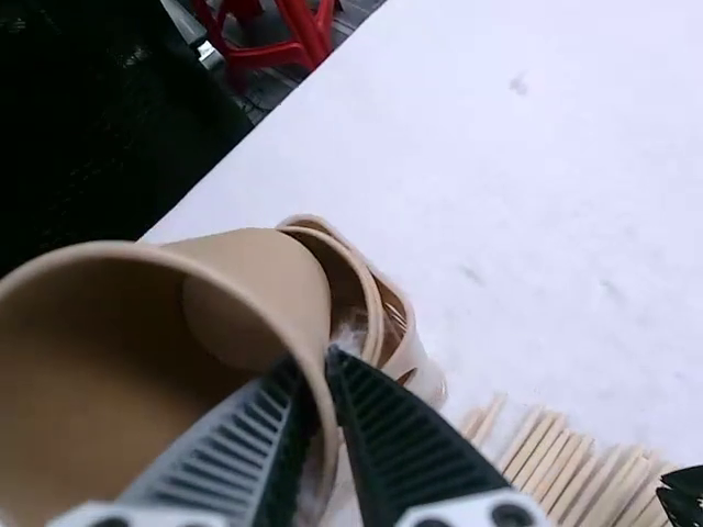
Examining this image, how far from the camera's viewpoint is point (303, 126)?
429 mm

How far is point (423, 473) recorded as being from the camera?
0.294ft

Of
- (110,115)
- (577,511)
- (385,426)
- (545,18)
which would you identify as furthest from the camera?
(110,115)

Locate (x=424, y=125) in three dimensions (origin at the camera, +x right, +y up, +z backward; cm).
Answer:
(5.6, 10.9, -39.1)

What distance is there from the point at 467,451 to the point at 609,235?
271 millimetres

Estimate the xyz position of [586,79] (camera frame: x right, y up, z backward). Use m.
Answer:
(0.169, 0.134, -0.361)

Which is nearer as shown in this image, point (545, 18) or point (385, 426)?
point (385, 426)

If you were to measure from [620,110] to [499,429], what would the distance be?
23.2 centimetres

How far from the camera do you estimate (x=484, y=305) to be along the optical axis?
326mm

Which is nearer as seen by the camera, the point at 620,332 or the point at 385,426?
the point at 385,426

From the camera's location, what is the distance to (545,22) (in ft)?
1.281

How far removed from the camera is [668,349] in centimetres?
28.5

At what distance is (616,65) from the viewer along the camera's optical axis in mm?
358

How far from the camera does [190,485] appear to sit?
3.33 inches

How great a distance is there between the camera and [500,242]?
338 millimetres

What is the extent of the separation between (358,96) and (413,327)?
20.9 centimetres

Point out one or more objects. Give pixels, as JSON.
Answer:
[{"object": "brown paper cup", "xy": [133, 329]}]

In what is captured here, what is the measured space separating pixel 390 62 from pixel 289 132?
10.5 centimetres
